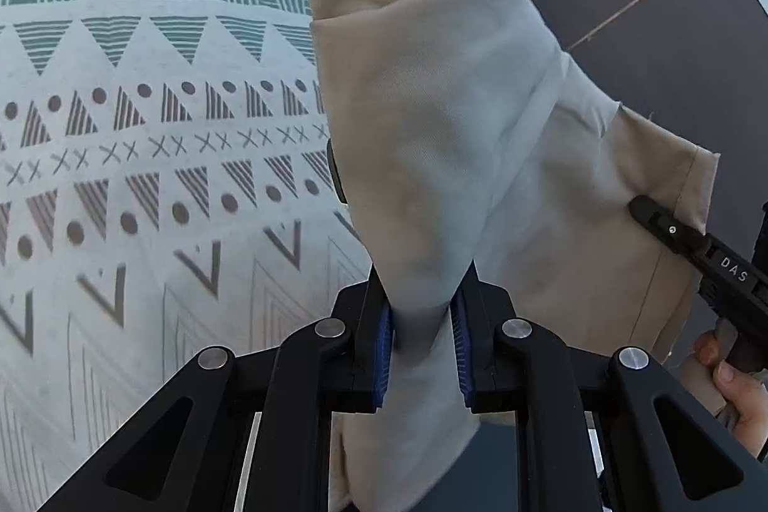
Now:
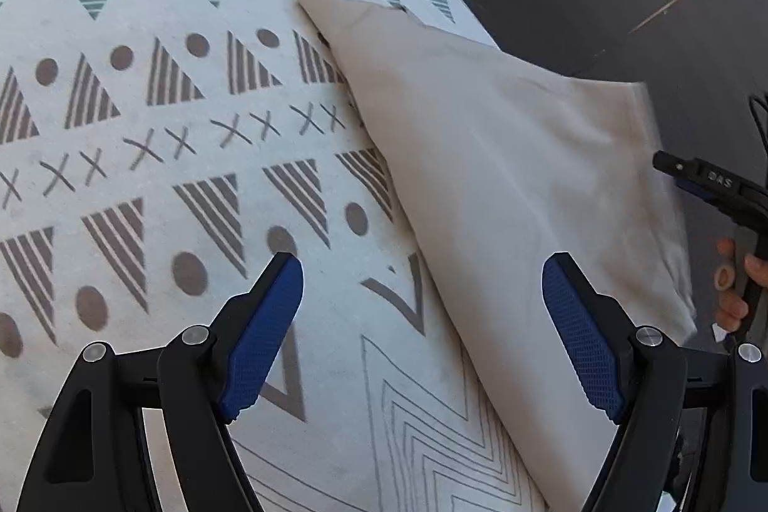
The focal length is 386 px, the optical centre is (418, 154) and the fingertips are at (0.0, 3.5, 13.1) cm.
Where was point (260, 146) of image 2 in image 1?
[125, 163]
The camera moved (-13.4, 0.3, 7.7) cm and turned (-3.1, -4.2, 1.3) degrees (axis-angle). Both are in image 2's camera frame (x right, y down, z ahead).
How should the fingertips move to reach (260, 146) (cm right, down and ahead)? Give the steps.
Match in image 1: (125, 163)
Lens distortion: too large to triangulate
Estimated depth: about 17.6 cm
Right of the camera: about -7.7 cm
Down from the camera: about -0.4 cm
From the fingertips = (right, down, depth) - fingertips = (-7.7, -0.4, 17.6) - (0.0, 3.5, 13.1) = (-7.7, -3.9, 4.5) cm
Would the fingertips close on that exact spot? no
